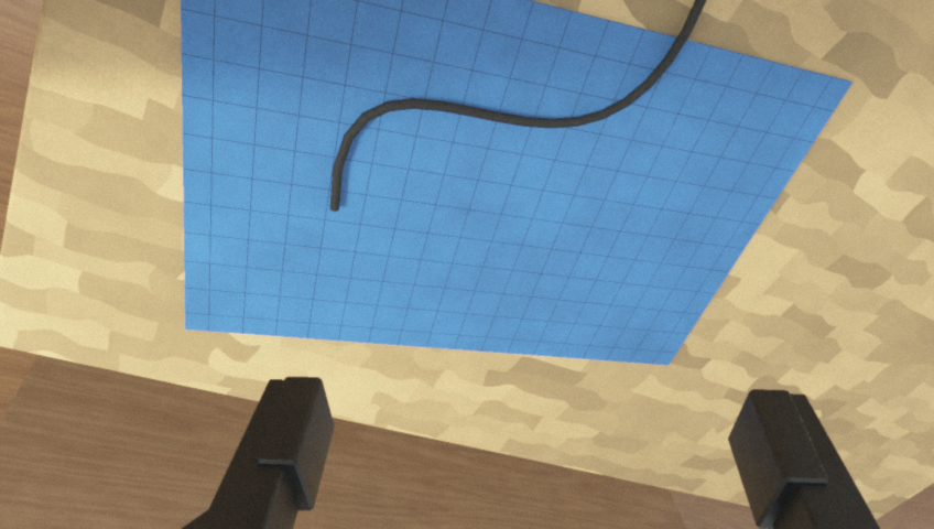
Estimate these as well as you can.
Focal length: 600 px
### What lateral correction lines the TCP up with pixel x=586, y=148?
4.2 cm right

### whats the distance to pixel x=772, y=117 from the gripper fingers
28.6 cm

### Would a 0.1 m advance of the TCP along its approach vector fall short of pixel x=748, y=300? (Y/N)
Y

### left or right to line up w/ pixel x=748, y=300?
right

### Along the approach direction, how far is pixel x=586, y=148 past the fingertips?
21.9 cm

